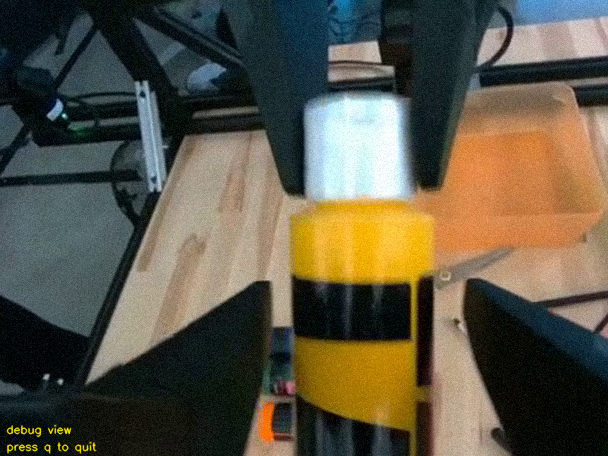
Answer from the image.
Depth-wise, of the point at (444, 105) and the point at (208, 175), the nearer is the point at (444, 105).
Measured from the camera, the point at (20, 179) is 215.9 centimetres away.
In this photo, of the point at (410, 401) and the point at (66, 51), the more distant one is the point at (66, 51).
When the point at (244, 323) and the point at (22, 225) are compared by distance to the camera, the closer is the point at (244, 323).
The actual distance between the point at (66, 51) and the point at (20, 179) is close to 104.2 centimetres.
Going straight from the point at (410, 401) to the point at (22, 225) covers 228.2 centimetres.
